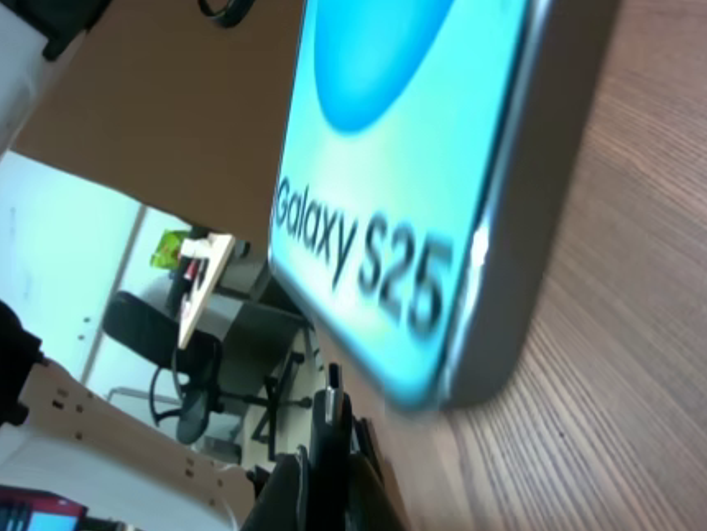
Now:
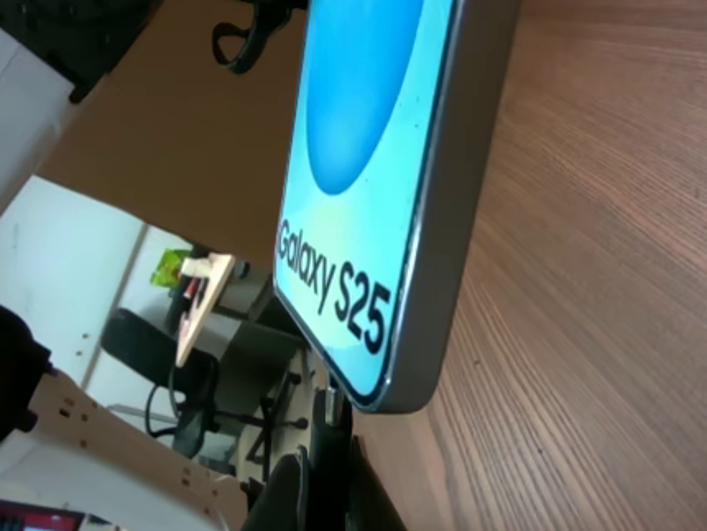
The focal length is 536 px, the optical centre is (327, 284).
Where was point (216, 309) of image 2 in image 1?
[217, 290]
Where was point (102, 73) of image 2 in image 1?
[80, 28]
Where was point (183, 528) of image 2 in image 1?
[187, 521]
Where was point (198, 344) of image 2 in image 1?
[200, 325]
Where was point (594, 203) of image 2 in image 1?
[617, 170]
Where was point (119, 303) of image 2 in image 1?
[119, 286]
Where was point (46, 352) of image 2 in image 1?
[37, 341]
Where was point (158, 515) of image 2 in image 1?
[161, 508]
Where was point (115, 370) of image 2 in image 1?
[118, 353]
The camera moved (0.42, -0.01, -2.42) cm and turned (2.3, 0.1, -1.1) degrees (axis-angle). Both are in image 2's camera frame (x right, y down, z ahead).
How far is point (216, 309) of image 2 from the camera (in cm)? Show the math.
Same point in image 1: (217, 290)
Lens distortion: small
Corrected for the turn = (217, 290) rotated by (-2.3, -0.1, 1.1) degrees = (216, 309)
Parallax in x = 216 - 216 = 0 px, too small to triangulate
Depth ≈ 274.7 cm
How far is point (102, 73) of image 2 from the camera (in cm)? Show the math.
Same point in image 1: (80, 28)
Lens distortion: small
Corrected for the turn = (80, 28) rotated by (-2.3, -0.1, 1.1) degrees = (88, 49)
Parallax in y = 49 - 73 = -24 px
Pixels from centre = 49 - 284 = -235 px
Depth = (focal length · move down - pixels from centre · move ahead) / parallax = (536 · (-0.01) - (-235) · (-2.42)) / (-24) = (-5.36 - 568.7) / (-24) = -574.06 / (-24) = 23.9 cm
